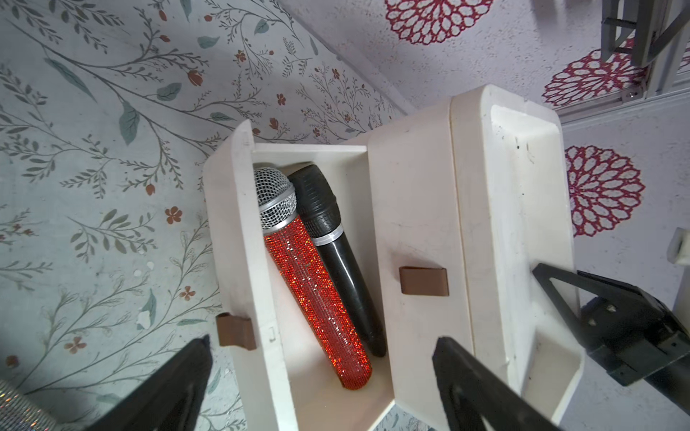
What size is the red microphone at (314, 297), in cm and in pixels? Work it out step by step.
Physical span: about 21.6 cm
Edge pixels: (258, 168), (355, 389)
Span in pixels = sqrt((355 - 258)^2 + (389 - 168)^2) = 241 px
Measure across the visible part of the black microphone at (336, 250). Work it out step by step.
Physical span: about 21.0 cm
Edge pixels: (300, 169), (384, 355)
Span in pixels = sqrt((384 - 300)^2 + (355 - 169)^2) = 204 px
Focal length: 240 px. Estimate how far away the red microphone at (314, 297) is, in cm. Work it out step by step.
Depth = focal length * physical span / span in pixels = 240 * 21.6 / 241 = 21.5 cm
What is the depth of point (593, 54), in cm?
43.1
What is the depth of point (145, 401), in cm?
6.3
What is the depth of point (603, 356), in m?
0.233
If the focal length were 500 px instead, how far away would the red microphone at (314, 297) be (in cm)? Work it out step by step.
Depth = focal length * physical span / span in pixels = 500 * 21.6 / 241 = 44.8 cm
